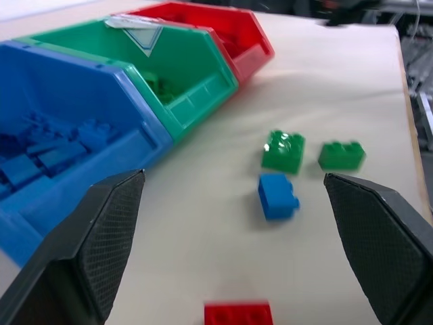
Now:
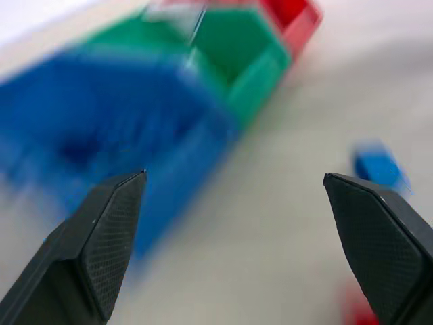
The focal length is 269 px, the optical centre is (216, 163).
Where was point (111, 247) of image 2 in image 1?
on the gripper
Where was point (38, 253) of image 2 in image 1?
on the gripper
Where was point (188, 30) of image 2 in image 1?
[145, 40]
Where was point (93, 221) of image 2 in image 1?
on the gripper
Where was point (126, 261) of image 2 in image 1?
on the gripper
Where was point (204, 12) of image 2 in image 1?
[163, 27]
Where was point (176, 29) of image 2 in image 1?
[133, 38]
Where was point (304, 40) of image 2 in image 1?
[253, 68]
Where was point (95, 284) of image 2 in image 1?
on the gripper
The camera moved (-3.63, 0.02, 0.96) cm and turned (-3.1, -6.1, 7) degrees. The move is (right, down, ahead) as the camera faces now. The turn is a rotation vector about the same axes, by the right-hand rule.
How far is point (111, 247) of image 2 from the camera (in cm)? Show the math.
In image 1: it moves with the camera, so can't triangulate
Depth by eye ≈ 6.9 cm
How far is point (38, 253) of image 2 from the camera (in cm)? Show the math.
In image 1: it moves with the camera, so can't triangulate
Depth by eye ≈ 5.7 cm
